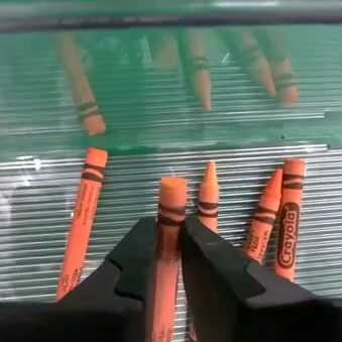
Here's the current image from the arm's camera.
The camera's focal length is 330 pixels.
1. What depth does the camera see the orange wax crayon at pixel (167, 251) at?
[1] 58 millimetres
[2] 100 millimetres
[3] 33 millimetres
[2]
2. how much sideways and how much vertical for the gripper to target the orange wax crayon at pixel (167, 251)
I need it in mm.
3 millimetres left; 0 millimetres down
